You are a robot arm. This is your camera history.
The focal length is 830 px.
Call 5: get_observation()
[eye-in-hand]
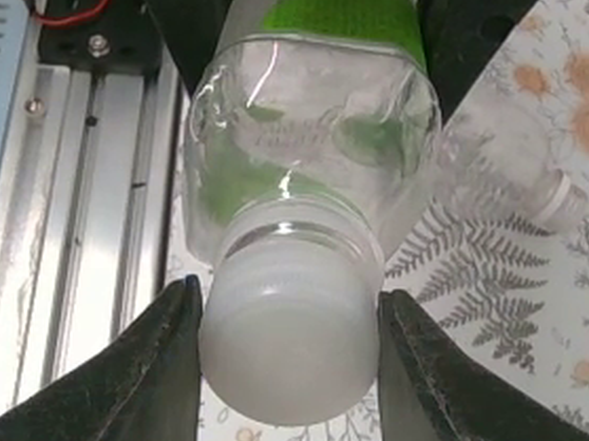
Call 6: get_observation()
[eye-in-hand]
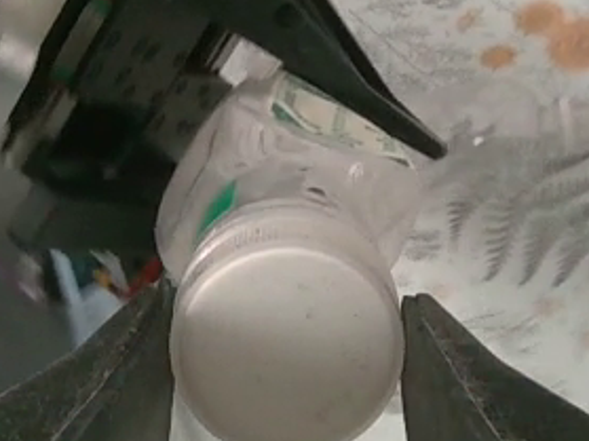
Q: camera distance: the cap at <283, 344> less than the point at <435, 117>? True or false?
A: True
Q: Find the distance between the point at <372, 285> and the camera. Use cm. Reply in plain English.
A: Somewhere near 13.7 cm.
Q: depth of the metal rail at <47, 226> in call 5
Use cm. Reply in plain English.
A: Depth: 43.3 cm.
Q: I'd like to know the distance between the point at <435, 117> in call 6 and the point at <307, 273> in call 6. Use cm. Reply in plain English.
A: I get 42.4 cm.
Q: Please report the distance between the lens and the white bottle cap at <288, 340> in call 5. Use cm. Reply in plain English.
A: About 14.6 cm.
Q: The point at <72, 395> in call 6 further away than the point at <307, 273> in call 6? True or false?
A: False
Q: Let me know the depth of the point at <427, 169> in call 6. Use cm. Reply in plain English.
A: The camera is 52.2 cm from the point at <427, 169> in call 6.
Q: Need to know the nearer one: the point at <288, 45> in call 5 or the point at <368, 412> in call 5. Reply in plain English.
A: The point at <288, 45> in call 5 is the nearer one.
